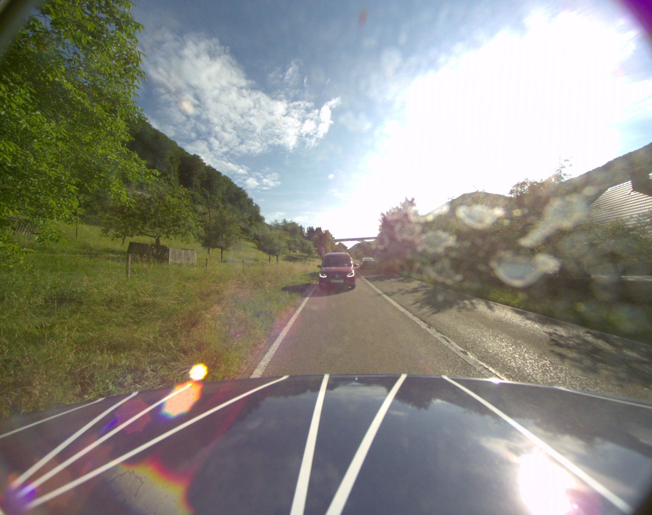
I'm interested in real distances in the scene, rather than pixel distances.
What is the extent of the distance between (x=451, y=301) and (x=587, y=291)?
3.97 m

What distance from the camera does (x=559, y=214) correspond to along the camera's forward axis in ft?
48.0

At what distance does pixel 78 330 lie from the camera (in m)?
4.10

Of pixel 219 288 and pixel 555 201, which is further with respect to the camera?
pixel 555 201

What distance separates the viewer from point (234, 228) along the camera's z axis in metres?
20.7

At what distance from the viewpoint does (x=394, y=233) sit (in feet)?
94.2

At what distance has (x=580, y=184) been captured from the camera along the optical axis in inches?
564

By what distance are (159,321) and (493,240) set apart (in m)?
14.4

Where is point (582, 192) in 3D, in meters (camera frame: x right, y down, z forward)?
(14.41, -3.79, 12.90)

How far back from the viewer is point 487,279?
35.1 feet

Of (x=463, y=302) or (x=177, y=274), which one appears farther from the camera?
(x=177, y=274)

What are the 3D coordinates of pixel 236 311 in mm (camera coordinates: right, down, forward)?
(-2506, 1432, 6329)

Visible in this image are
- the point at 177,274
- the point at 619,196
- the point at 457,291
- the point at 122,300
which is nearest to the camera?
the point at 122,300

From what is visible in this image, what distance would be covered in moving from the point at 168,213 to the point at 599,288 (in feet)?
60.2

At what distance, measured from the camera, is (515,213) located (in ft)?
50.3

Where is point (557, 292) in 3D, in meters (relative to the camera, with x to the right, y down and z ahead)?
(8.09, 1.14, 8.03)

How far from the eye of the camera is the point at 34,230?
16.9 ft

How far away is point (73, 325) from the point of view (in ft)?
13.4

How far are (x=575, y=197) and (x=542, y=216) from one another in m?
2.85

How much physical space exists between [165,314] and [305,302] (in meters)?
4.42

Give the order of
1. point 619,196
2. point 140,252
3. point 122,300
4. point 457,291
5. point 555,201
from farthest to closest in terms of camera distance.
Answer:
point 619,196
point 555,201
point 140,252
point 457,291
point 122,300

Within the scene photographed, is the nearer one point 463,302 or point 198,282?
point 463,302

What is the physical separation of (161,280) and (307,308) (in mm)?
4992
